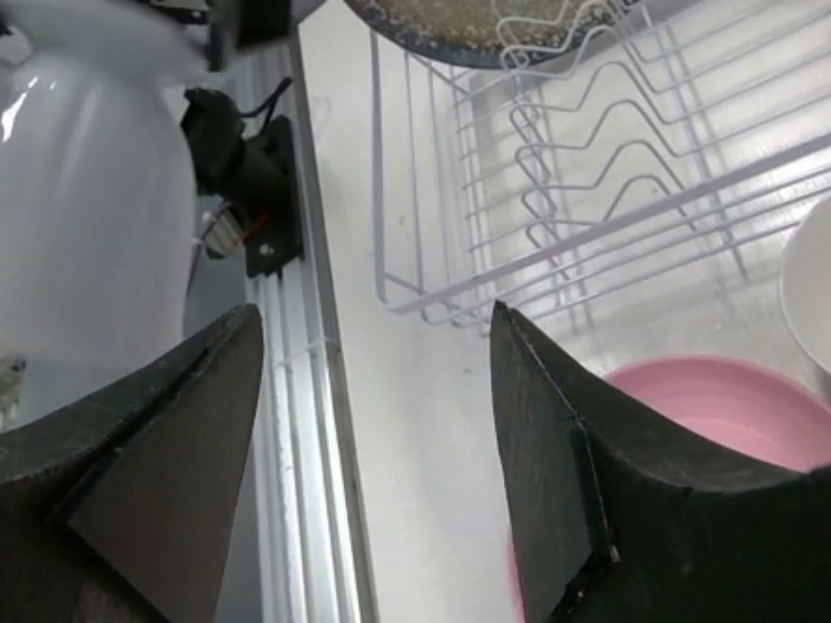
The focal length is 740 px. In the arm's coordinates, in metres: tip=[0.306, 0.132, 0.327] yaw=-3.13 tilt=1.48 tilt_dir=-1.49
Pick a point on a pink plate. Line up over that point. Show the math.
Pink plate: pixel (731, 401)
Spot straight below the gripper: (773, 557)
Offset right in the picture ≈ 0.000 m
Offset up in the picture ≈ 0.078 m
Picture right, in the arm's axes = (cos(yaw), sin(yaw)) = (cos(-3.13), sin(-3.13)) = (-1.000, -0.012)
Picture up, in the arm's axes = (-sin(yaw), cos(yaw)) = (0.012, -1.000)
Move = offset right × picture right + offset up × picture up = 0.000 × (-1.000, -0.012) + 0.078 × (0.012, -1.000) = (0.001, -0.078) m
Goal = tip + move = (0.306, 0.132) + (0.001, -0.078) = (0.307, 0.054) m
Distance to move = √(0.001² + (-0.078)²) = 0.078 m
Lined up before the move (within 0.02 m)? 0.078 ≥ 0.02, so no
